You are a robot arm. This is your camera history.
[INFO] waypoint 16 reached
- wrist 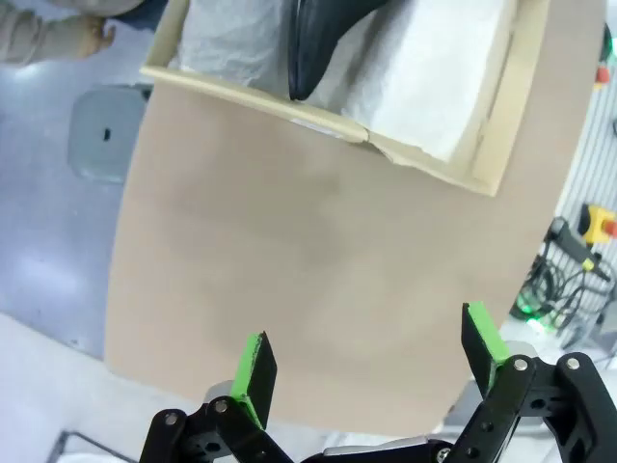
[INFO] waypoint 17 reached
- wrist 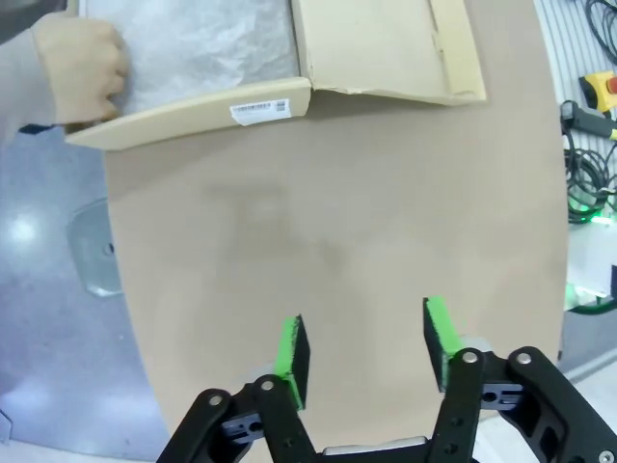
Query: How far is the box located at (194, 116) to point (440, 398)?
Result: 18.0 inches.
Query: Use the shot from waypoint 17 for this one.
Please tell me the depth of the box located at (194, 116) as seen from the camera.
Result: 10.8 inches.
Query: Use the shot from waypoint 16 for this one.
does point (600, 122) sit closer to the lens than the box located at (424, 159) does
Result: Nope.
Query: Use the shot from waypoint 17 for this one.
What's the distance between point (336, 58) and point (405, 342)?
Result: 13.0 inches.
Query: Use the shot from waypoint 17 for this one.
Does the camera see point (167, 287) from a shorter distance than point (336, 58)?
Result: Nope.
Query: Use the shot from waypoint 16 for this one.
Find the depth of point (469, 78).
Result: 13.7 inches.
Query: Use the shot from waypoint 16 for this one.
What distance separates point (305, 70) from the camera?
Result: 10.3 inches.
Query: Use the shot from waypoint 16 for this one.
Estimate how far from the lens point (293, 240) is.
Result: 17.3 inches.
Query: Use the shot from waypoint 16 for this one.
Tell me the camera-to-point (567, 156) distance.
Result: 17.4 inches.
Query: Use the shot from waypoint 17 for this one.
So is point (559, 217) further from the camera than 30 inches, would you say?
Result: Nope.
